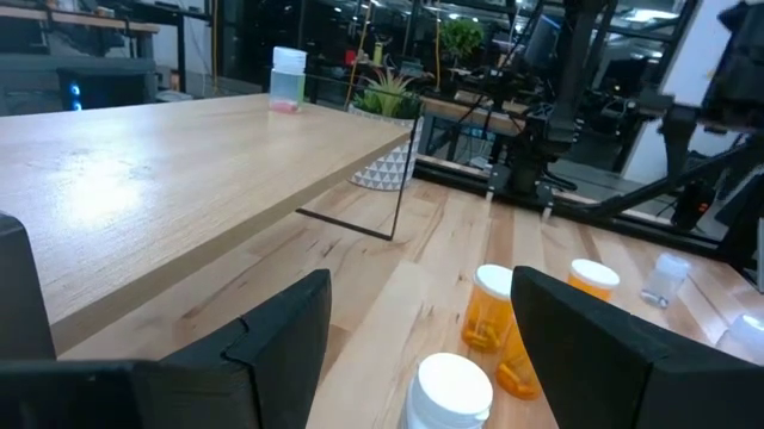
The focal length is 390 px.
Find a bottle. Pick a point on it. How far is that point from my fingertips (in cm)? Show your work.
Where the fingertips would meet: pixel (421, 287), depth ≈ 11.0 cm
Bottle: pixel (288, 73), depth ≈ 39.7 cm
Forward = object depth − fingertip depth = 39.7 − 11.0 = 28.7 cm
Right of the fingertips ≈ -11.1 cm
Down from the fingertips ≈ -17.0 cm
Straight-line distance = √(forward² + right² + down²) = √(28.7² + (-11.1)² + (-17.0)²) = 35.2 cm
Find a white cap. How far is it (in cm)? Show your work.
Location: (451, 391)
Opposite edges: (416, 377), (490, 404)
Size in the image = √((490 − 416)² + (404 − 377)²) = 79 px
True size ≈ 3.7 cm
Depth = focal length × true size / size in the image = 390 × 3.7 / 79 = 18.3 cm
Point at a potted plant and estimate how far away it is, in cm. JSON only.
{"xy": [386, 103], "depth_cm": 63.8}
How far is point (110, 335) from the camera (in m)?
0.286
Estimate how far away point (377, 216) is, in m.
0.571
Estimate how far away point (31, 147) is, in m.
0.207
